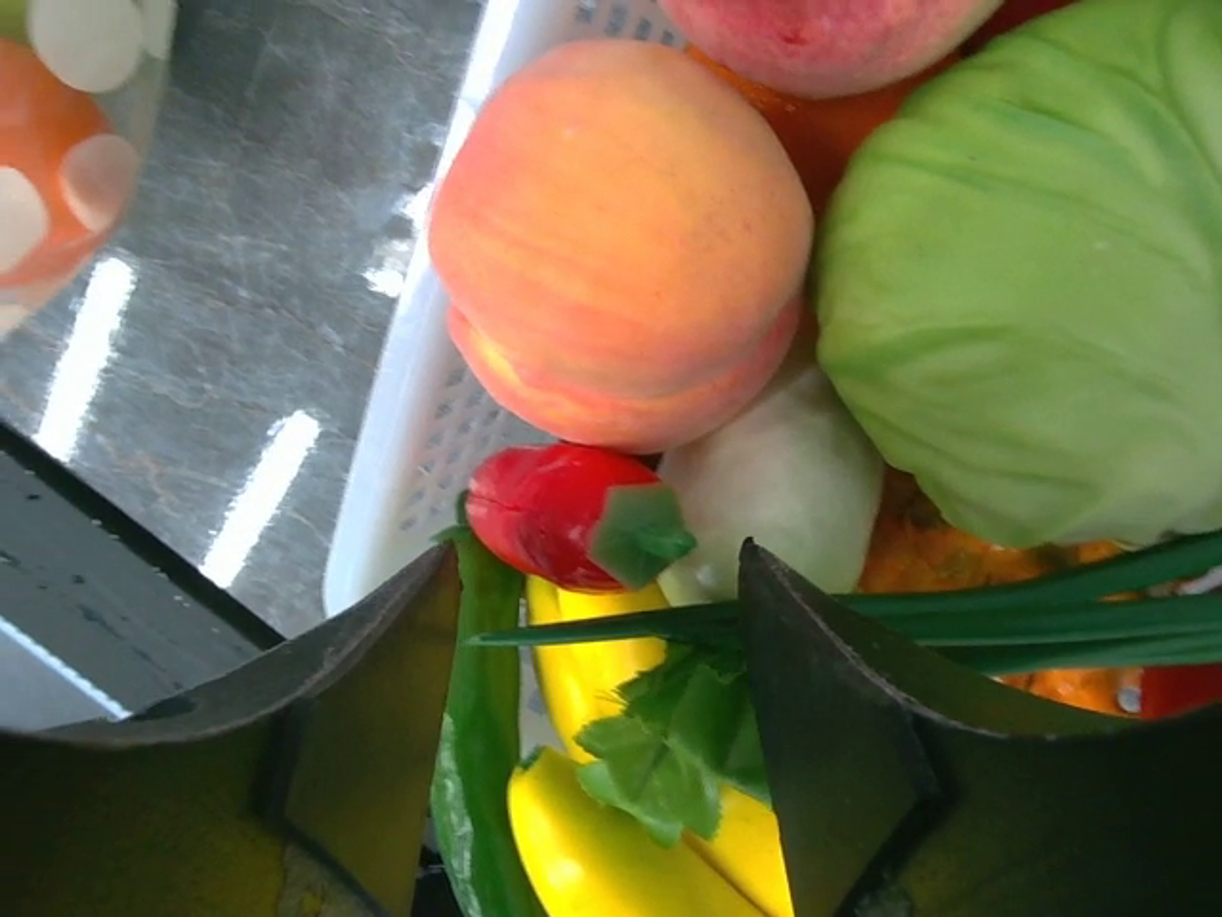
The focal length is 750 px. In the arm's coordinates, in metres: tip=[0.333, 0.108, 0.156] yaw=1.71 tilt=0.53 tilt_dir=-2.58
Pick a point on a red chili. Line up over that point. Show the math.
Red chili: pixel (554, 512)
Spot straight below the gripper: (597, 564)
Error right in the picture ~ -0.010 m
Error up in the picture ~ 0.009 m
Picture right, in the arm's axes = (cos(yaw), sin(yaw)) = (cos(1.71), sin(1.71)) = (-0.139, 0.990)
Picture up, in the arm's axes = (-sin(yaw), cos(yaw)) = (-0.990, -0.139)
Move = error right * picture right + error up * picture up = -0.010 * (-0.139, 0.990) + 0.009 * (-0.990, -0.139) = (-0.008, -0.011) m
Goal = tip + move = (0.333, 0.108) + (-0.008, -0.011) = (0.325, 0.097) m
Length of the move = sqrt((-0.008)**2 + (-0.011)**2) = 0.014 m
Lined up before moving (within 0.02 m)? 0.014 < 0.02, so yes
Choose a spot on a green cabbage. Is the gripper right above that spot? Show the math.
Green cabbage: pixel (1032, 270)
Spot straight below the gripper: (597, 564)
Error right in the picture ~ 0.069 m
Error up in the picture ~ 0.059 m
Picture right, in the arm's axes = (cos(yaw), sin(yaw)) = (cos(1.71), sin(1.71)) = (-0.139, 0.990)
Picture up, in the arm's axes = (-sin(yaw), cos(yaw)) = (-0.990, -0.139)
Move = error right * picture right + error up * picture up = 0.069 * (-0.139, 0.990) + 0.059 * (-0.990, -0.139) = (-0.068, 0.060) m
Goal = tip + move = (0.333, 0.108) + (-0.068, 0.060) = (0.265, 0.168) m
Length of the move = sqrt((-0.068)**2 + 0.060**2) = 0.091 m
Lined up (within 0.02 m)? 0.091 >= 0.02, so no
